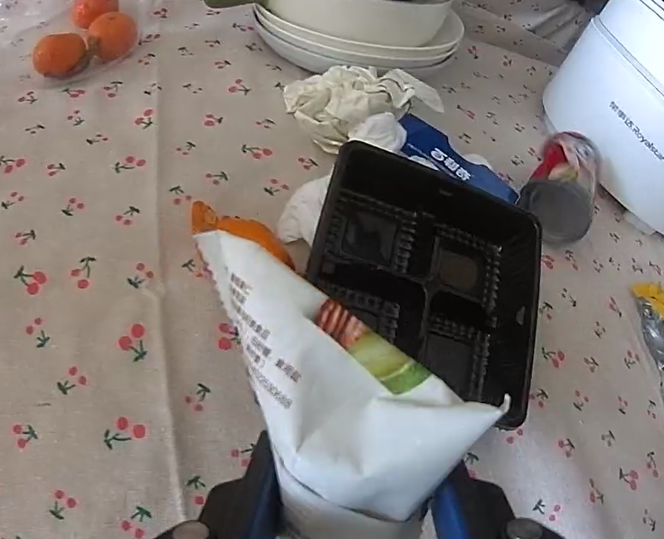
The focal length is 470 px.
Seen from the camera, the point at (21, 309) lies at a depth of 0.182 metres.
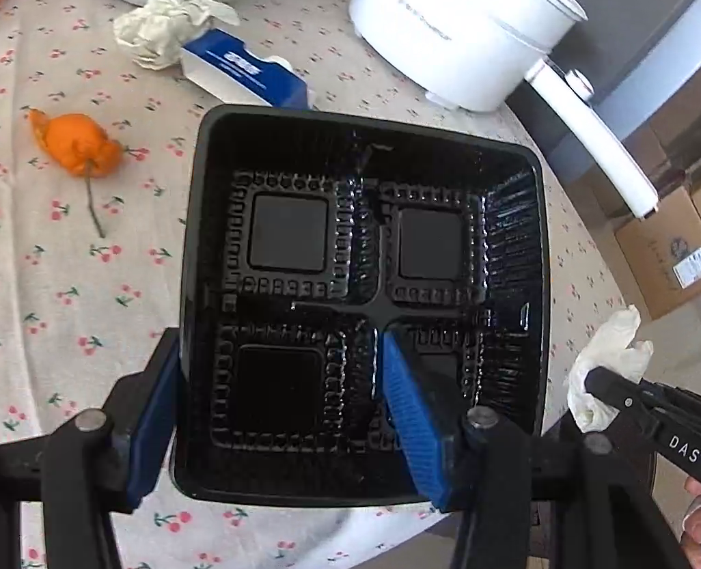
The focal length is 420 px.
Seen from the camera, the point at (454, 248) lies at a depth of 0.146 metres.
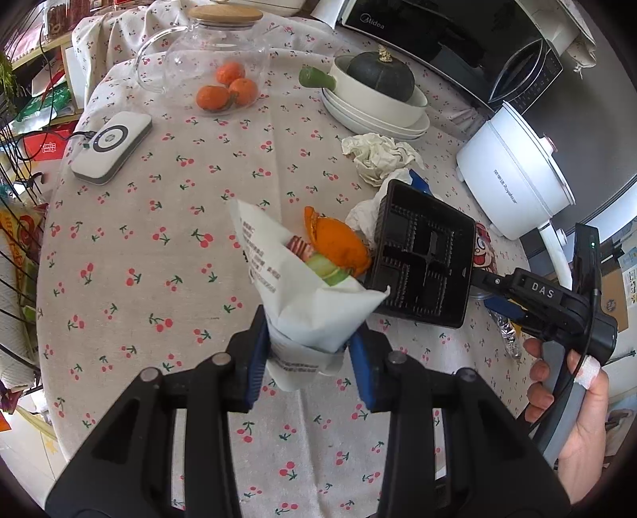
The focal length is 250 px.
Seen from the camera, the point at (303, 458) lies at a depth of 0.134 metres.
